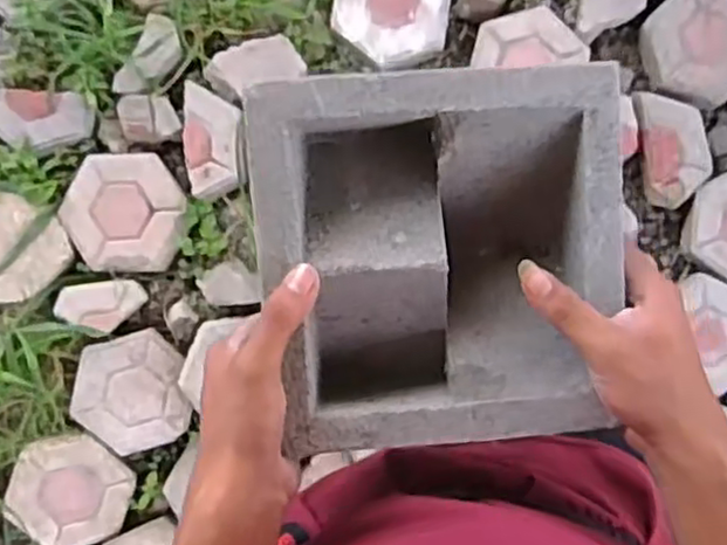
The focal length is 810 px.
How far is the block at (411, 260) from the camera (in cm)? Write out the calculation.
Edge pixels: (441, 67), (441, 444)
True size ≈ 21.5 cm
Size in the image = 444 − 67 = 377 px
Depth = focal length × true size / size in the image = 810 × 21.5 / 377 = 46.2 cm
